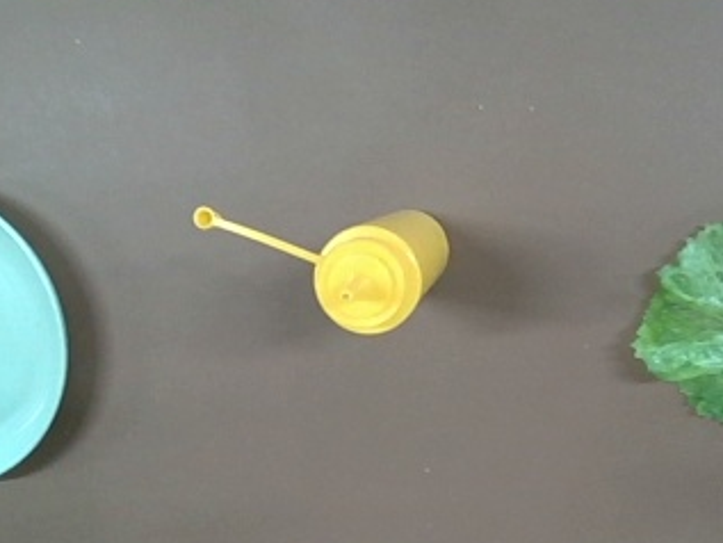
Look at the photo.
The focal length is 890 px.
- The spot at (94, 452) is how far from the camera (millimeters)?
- 582 mm
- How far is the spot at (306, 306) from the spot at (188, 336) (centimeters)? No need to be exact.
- 8 cm
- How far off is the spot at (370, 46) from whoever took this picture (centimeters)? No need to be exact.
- 51 cm
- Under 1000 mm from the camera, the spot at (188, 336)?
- Yes
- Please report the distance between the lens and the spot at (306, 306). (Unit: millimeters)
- 540 mm
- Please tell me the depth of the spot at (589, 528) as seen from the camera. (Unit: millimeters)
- 521 mm
